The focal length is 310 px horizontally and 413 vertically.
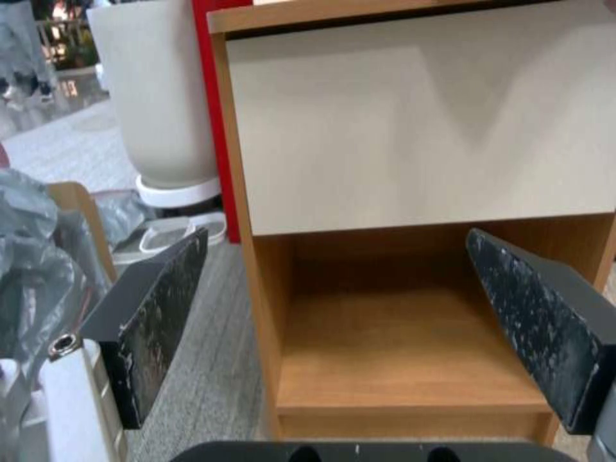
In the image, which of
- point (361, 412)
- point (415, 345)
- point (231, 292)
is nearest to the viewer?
point (361, 412)

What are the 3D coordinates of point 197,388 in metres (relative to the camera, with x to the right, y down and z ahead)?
(-0.191, 0.209, 0.545)

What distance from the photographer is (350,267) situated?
641 millimetres

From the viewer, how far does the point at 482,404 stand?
0.401m

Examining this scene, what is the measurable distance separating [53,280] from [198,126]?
48.3 centimetres

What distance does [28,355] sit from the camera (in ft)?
1.600

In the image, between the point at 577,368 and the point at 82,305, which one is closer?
the point at 577,368

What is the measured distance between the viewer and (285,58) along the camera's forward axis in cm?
26.8

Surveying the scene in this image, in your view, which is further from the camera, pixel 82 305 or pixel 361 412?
pixel 82 305

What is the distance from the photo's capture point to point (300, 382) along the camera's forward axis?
0.450 metres

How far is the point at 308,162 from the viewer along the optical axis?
302 mm

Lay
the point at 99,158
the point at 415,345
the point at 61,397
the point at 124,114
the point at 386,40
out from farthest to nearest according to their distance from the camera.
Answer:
the point at 99,158 > the point at 124,114 > the point at 415,345 > the point at 386,40 > the point at 61,397

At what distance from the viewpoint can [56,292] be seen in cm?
53.4

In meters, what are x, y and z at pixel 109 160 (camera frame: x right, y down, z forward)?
(-1.002, -0.261, 1.576)

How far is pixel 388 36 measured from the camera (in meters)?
0.256

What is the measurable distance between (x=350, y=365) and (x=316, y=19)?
357mm

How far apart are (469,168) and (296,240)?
418 millimetres

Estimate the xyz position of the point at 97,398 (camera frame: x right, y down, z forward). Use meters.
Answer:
(-0.043, 0.026, 0.064)

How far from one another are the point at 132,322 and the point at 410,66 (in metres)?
0.258

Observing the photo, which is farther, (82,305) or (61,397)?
(82,305)

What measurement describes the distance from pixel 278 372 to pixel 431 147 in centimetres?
30.8

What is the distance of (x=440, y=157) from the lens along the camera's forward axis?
0.291 metres

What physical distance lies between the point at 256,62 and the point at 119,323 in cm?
23.0
